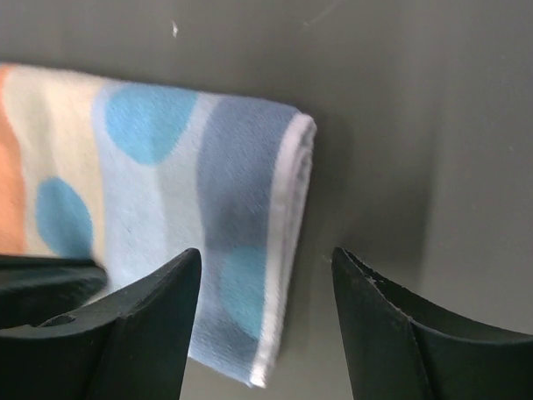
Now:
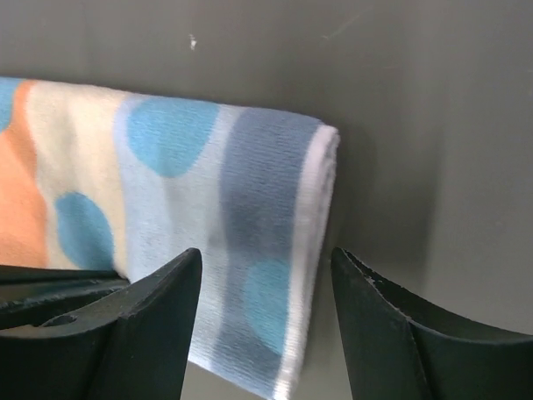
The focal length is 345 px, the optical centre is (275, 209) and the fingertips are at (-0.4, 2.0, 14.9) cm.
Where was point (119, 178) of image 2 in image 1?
[98, 164]
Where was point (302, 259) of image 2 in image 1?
[278, 246]
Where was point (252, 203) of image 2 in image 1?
[229, 192]
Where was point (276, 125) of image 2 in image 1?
[253, 114]
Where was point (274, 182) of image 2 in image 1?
[251, 170]
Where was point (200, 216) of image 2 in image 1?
[178, 204]
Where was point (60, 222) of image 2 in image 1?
[38, 208]
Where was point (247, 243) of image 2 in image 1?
[224, 231]
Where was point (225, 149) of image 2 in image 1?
[203, 137]
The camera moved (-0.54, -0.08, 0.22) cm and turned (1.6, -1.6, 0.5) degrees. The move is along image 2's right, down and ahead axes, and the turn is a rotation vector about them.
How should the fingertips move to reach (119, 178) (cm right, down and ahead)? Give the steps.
In image 1: (98, 164)
Lens distortion: small
With the camera's turn undone = (98, 164) rotated by (-1.6, 1.6, -0.5) degrees = (110, 176)
Disparity in x = 110 - 119 = -9 px, too small to triangulate
Estimated depth ≈ 16.6 cm
Right of the camera = (x - centre x) * depth / focal length = (119 - 275) * 16.6 / 345 = -7.5 cm
Down from the camera = (y - centre y) * depth / focal length = (178 - 209) * 16.6 / 345 = -1.5 cm
From the fingertips = (right, down, depth) - fingertips = (-7.5, -1.5, 16.6) - (-0.4, 2.0, 14.9) = (-7.1, -3.5, 1.7) cm
Would the fingertips close on that exact spot? no
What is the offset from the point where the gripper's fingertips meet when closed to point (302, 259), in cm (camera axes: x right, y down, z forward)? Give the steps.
In image 1: (278, 246)
Lens distortion: small
With the camera's turn undone = (278, 246) rotated by (-1.6, 1.6, -0.5) degrees = (288, 256)
Disparity in x = 288 - 302 = -14 px
Pixels from centre = 288 - 275 = 13 px
Depth = (focal length * move right - pixels from centre * move ahead) / disparity = (345 * (-0.54) - 13 * 0.22) / (-14) = (-186.3 - 2.86) / (-14) = -189.16 / (-14) = 13.5 cm
Right of the camera = (x - centre x) * depth / focal length = (302 - 275) * 13.5 / 345 = 1.1 cm
Down from the camera = (y - centre y) * depth / focal length = (259 - 209) * 13.5 / 345 = 2.0 cm
From the fingertips = (right, down, depth) - fingertips = (1.1, 2.0, 13.5) - (-0.4, 2.0, 14.9) = (1.5, 0.0, -1.4) cm
Would the fingertips close on that exact spot? maybe
